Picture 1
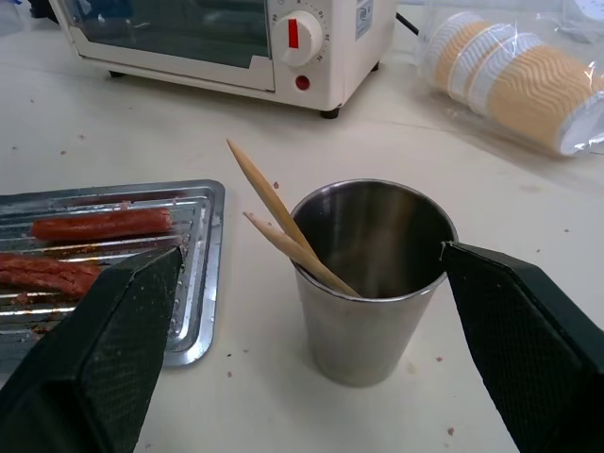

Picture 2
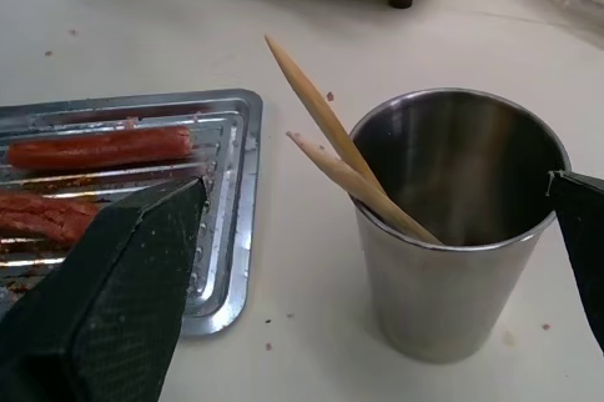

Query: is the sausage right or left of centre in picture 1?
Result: Left
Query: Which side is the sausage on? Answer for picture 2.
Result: Left
